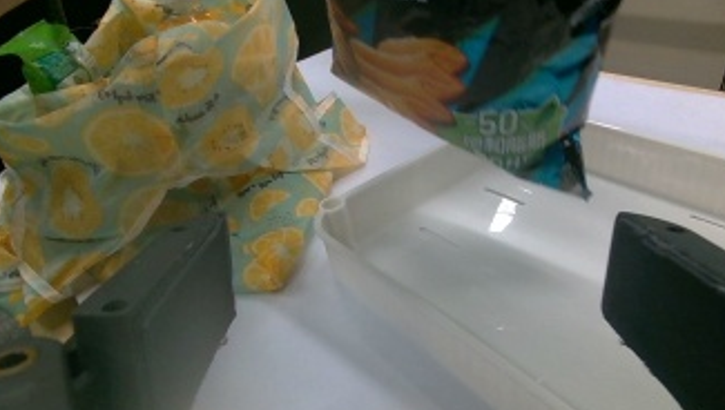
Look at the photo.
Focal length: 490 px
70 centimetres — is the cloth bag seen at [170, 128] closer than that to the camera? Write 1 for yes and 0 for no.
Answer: 1
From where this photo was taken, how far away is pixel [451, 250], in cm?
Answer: roughly 29.7 centimetres
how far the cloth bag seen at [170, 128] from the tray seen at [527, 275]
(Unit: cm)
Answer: roughly 22.1 centimetres
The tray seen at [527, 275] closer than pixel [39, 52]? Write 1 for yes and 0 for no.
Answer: 1
